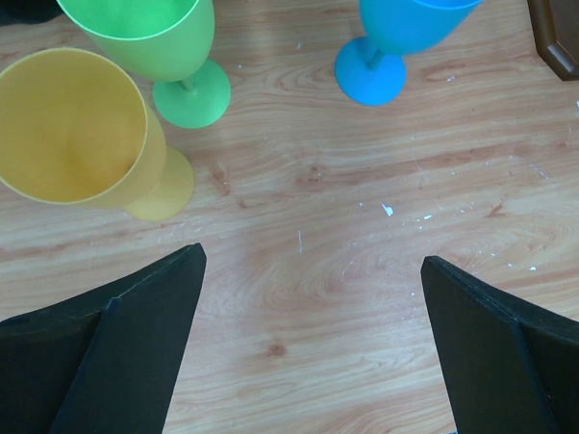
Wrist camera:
If the gripper's fingertips can travel only 10 centimeters, is the blue goblet at <409, 13> out of reach? Answer yes or no.
Answer:
yes
What's the sideways direction that gets the gripper clear of the green cup at <152, 25>?
Answer:
right
Suppose the gripper extends 50 centimeters forward. Do the fingertips end up beyond the point level with the green cup at <152, 25>? Answer yes or no.
Answer:
yes
